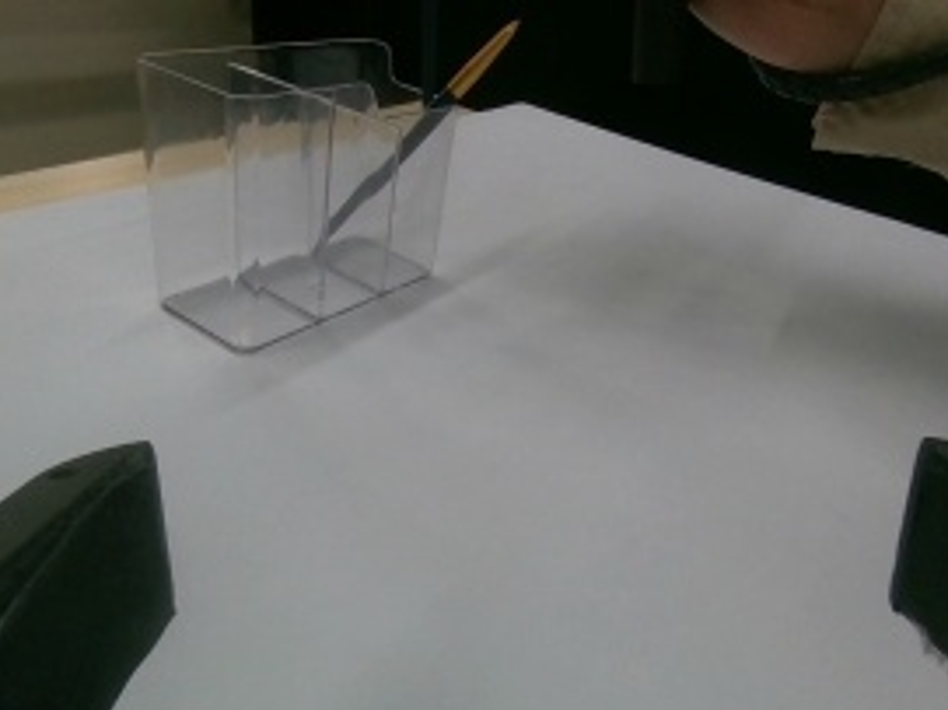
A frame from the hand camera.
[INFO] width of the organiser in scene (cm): 12.9
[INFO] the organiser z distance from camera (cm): 27.8
